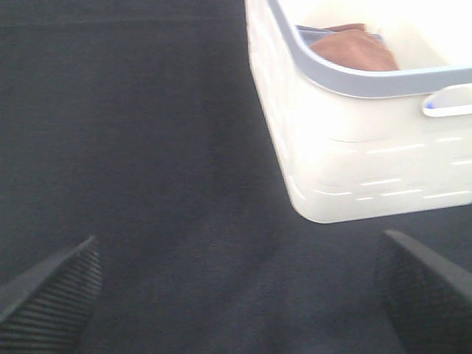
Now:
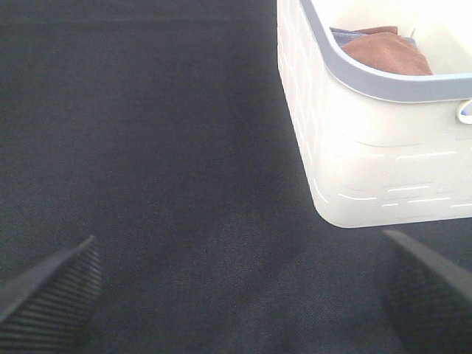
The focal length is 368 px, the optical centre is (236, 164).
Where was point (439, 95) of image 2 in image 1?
[406, 90]
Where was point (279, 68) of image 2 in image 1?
[250, 68]
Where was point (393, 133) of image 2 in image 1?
[364, 128]
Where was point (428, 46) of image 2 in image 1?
[395, 41]
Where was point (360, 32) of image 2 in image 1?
[328, 29]
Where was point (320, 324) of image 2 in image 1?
[302, 318]
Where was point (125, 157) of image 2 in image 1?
[99, 162]
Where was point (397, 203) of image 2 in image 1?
[371, 197]
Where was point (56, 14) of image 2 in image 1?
[21, 17]
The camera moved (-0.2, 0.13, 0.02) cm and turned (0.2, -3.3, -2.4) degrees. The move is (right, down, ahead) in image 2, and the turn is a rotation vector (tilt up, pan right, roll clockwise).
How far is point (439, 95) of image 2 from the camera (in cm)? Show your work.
In image 1: (406, 90)
Lens distortion: small
With the camera's turn undone = (406, 90) rotated by (-0.2, 3.3, 2.4) degrees = (435, 97)
Parallax in x = 435 - 439 = -4 px, too small to triangulate
Depth by eye ≈ 23.5 cm
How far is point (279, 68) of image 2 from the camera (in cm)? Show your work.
In image 1: (250, 68)
Lens distortion: small
With the camera's turn undone = (250, 68) rotated by (-0.2, 3.3, 2.4) degrees = (275, 70)
Parallax in x = 275 - 279 = -4 px, too small to triangulate
Depth by eye ≈ 57.6 cm
